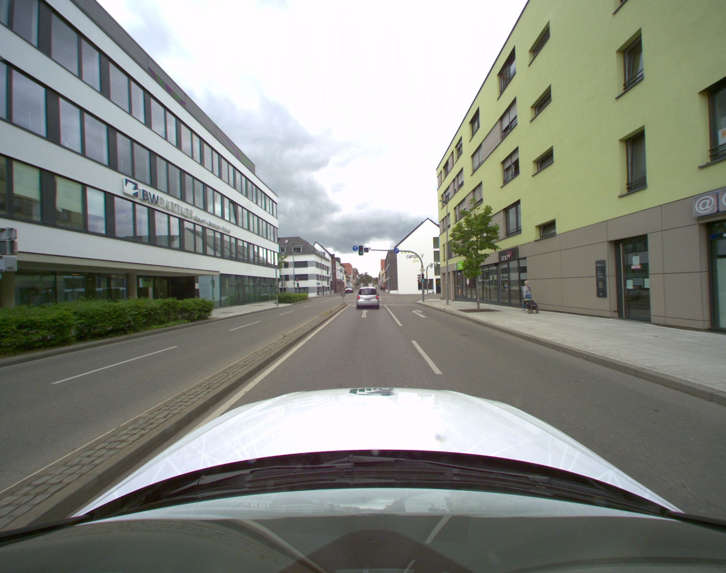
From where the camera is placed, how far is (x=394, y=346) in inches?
271

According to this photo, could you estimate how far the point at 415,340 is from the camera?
7.64 metres

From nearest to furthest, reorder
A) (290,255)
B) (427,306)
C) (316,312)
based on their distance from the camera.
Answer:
(316,312) < (427,306) < (290,255)

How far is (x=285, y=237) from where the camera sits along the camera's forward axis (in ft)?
205

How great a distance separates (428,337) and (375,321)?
4362mm

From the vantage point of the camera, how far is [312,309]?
21084 millimetres

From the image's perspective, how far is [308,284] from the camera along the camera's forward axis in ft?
190

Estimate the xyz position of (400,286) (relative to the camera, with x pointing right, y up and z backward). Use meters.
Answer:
(6.93, -0.43, -58.46)

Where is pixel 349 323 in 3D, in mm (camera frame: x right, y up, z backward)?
(-799, -1598, -11457)

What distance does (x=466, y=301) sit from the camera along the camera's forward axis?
24443 millimetres

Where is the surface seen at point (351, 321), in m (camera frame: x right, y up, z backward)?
(-0.75, -1.63, -12.32)

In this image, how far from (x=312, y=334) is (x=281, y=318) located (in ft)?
21.3

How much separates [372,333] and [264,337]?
11.3 feet

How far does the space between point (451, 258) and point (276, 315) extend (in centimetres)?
1942

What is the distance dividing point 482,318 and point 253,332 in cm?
900

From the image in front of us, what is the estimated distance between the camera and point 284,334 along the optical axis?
29.2ft

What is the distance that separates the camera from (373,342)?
743 centimetres

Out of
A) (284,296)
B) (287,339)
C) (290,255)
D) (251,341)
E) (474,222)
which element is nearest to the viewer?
(287,339)

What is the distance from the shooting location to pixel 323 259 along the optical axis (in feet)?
223

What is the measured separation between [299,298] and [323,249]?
135 ft

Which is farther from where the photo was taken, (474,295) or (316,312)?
(474,295)

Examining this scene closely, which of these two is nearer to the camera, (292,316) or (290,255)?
(292,316)

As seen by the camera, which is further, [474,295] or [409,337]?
[474,295]
